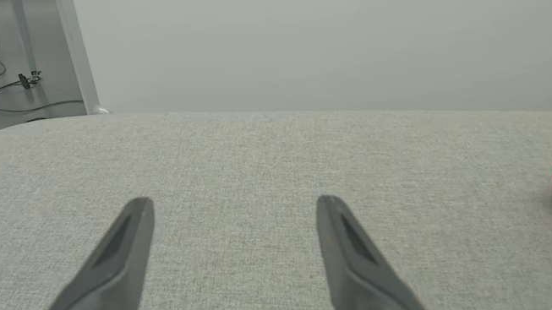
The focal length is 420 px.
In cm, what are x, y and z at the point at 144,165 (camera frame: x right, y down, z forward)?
(-10.4, 0.8, 31.6)

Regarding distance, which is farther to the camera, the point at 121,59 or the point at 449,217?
the point at 121,59

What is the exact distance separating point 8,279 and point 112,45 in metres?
0.486

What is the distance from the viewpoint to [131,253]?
78mm

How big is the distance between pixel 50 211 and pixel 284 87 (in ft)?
1.436

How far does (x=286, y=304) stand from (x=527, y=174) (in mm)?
202

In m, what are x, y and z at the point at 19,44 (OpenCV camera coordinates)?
(-1.205, -0.530, 1.819)

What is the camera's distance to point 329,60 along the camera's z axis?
24.39 inches

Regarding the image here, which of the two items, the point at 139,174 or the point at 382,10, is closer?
the point at 139,174

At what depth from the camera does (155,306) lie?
205mm

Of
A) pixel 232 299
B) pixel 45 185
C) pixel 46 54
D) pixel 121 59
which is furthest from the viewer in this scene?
pixel 46 54

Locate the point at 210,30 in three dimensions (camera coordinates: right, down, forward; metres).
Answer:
(-0.095, -0.182, 0.606)

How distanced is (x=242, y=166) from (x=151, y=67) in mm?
399

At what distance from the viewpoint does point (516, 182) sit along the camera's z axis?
0.298 metres

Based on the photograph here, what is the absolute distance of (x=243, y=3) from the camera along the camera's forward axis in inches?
22.99

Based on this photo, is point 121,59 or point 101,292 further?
point 121,59

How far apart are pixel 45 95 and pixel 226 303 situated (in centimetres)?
142.2

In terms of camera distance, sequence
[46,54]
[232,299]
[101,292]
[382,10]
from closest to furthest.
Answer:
1. [101,292]
2. [232,299]
3. [382,10]
4. [46,54]

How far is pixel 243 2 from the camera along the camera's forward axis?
1.912 ft

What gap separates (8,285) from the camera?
0.214 m

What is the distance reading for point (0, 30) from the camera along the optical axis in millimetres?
2009

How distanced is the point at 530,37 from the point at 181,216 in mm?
543

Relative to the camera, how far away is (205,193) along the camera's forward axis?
0.934 ft
